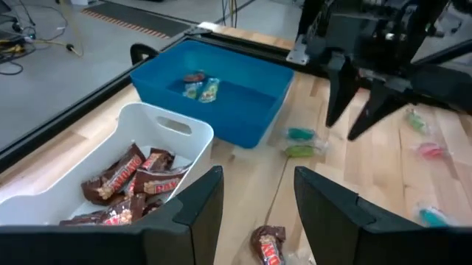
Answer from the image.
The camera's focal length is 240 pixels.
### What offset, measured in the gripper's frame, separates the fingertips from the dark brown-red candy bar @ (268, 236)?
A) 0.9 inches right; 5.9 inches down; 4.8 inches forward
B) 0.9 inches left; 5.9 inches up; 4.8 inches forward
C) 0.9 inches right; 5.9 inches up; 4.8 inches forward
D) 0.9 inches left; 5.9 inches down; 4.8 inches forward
A

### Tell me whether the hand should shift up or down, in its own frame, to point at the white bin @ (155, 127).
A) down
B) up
A

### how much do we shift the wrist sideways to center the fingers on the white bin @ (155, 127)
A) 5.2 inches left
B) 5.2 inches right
A

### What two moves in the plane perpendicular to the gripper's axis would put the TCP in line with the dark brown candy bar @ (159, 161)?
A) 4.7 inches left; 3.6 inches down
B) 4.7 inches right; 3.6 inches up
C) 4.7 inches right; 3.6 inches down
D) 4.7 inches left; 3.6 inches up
A

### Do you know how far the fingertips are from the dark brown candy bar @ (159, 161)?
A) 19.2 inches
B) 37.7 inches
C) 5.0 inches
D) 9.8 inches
D

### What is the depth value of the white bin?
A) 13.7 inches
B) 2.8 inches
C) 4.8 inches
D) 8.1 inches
A

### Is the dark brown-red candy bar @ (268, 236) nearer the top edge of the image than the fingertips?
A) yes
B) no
B

